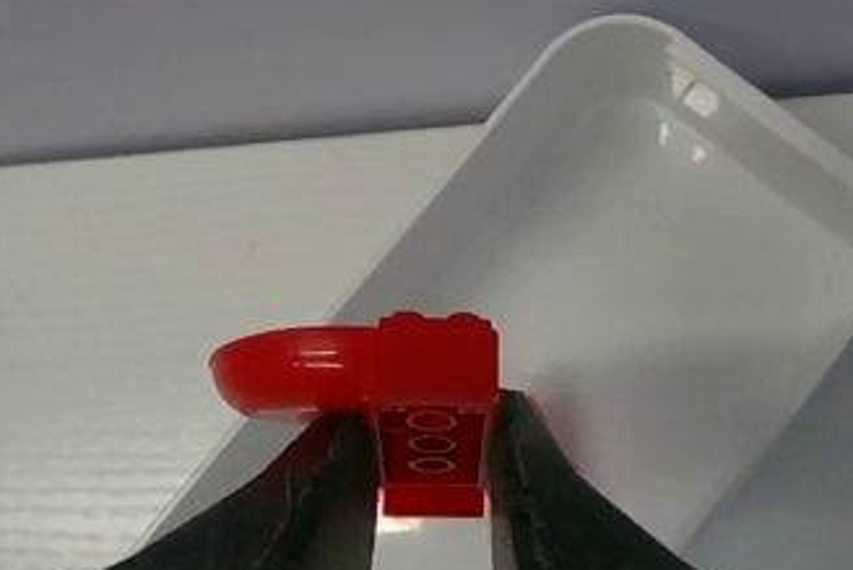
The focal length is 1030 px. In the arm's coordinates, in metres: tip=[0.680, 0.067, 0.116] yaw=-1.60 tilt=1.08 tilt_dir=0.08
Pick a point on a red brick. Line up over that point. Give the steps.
Red brick: at (435, 370)
Spot straight below the gripper: (431, 416)
Offset right in the image ≈ 0.007 m
Offset up in the image ≈ 0.003 m
Image right, in the arm's axes = (cos(yaw), sin(yaw)) = (cos(-1.60), sin(-1.60)) = (-0.029, -1.000)
Image up, in the arm's axes = (-sin(yaw), cos(yaw)) = (1.000, -0.029)
Move = offset right × image right + offset up × image up = 0.007 × (-0.029, -1.000) + 0.003 × (1.000, -0.029) = (0.003, -0.007) m
Goal = tip + move = (0.680, 0.067) + (0.003, -0.007) = (0.683, 0.060) m
Distance to move = √(0.003² + (-0.007)²) = 0.008 m
Lined up to begin with (within 0.02 m)? 0.008 < 0.02, so yes
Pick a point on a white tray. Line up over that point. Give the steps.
White tray: at (659, 66)
Spot straight below the gripper: (431, 416)
Offset right in the image ≈ 0.034 m
Offset up in the image ≈ 0.075 m
Image right, in the arm's axes = (cos(yaw), sin(yaw)) = (cos(-1.60), sin(-1.60)) = (-0.029, -1.000)
Image up, in the arm's axes = (-sin(yaw), cos(yaw)) = (1.000, -0.029)
Move = offset right × image right + offset up × image up = 0.034 × (-0.029, -1.000) + 0.075 × (1.000, -0.029) = (0.074, -0.036) m
Goal = tip + move = (0.680, 0.067) + (0.074, -0.036) = (0.754, 0.031) m
Distance to move = √(0.074² + (-0.036)²) = 0.082 m
Lined up to begin with (within 0.02 m)? 0.082 ≥ 0.02, so no
